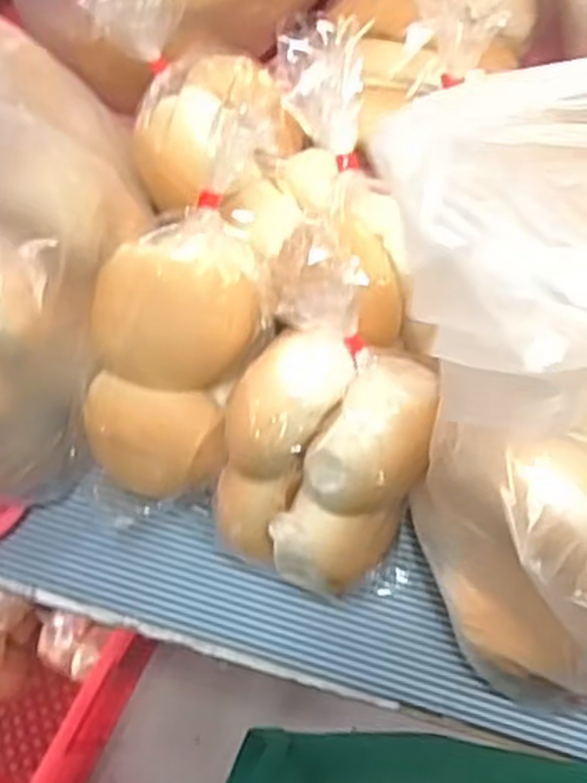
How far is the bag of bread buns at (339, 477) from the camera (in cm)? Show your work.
Edge pixels: (380, 350), (291, 584)
Physical span ≈ 13.4 cm
Span in pixels = √((380 - 291)² + (584 - 350)²) = 250 px
Focal length ≈ 880 px
Distance from the camera = focal length × physical span / span in pixels = 880 × 13.4 / 250 = 47.2 cm
